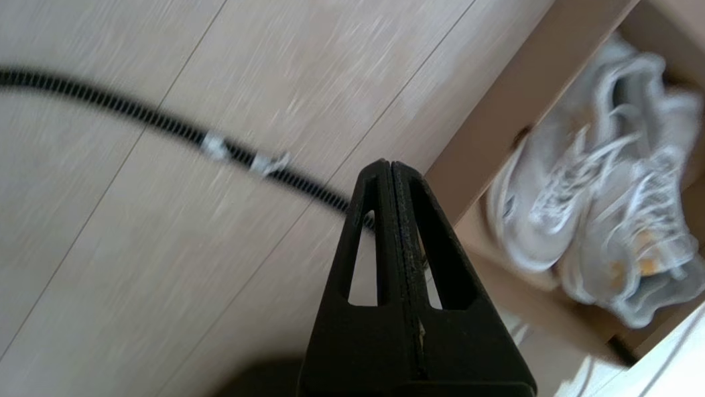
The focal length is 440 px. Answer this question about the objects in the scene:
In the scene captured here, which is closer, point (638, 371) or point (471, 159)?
point (471, 159)

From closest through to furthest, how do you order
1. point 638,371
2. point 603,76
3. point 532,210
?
point 603,76
point 532,210
point 638,371

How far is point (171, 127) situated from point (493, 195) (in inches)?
15.20

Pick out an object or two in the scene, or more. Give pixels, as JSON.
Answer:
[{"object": "black corrugated cable", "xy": [144, 119]}]

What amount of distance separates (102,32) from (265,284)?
348 mm

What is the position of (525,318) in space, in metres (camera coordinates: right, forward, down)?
(0.190, 0.476, 0.131)

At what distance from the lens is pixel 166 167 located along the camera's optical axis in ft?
1.654

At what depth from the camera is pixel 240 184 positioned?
0.521 metres

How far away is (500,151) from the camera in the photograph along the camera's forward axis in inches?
16.81

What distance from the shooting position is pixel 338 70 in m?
0.477

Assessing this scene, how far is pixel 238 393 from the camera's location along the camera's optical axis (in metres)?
0.643

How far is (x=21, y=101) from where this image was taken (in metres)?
0.460

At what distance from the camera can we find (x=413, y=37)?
0.470 m

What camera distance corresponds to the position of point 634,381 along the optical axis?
747 mm

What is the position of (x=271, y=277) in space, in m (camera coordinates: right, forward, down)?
(-0.109, 0.582, 0.106)

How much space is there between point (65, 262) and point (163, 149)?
208mm

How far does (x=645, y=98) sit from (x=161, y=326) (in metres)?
0.636
